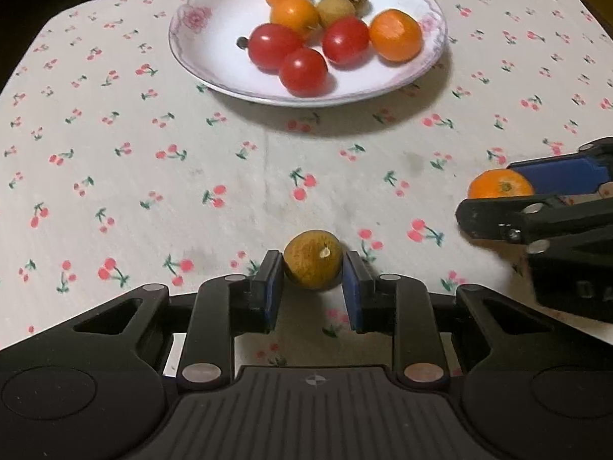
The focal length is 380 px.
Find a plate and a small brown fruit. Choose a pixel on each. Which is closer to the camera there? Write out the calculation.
Plate: pixel (435, 37), depth ~ 22.0 cm
Small brown fruit: pixel (313, 260), depth ~ 14.6 cm
Depths: 14.6 < 22.0
Closer to the camera: small brown fruit
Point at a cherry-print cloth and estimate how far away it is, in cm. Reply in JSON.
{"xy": [114, 163], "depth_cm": 20.4}
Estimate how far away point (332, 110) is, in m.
0.226
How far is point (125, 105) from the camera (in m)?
0.231
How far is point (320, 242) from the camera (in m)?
0.150
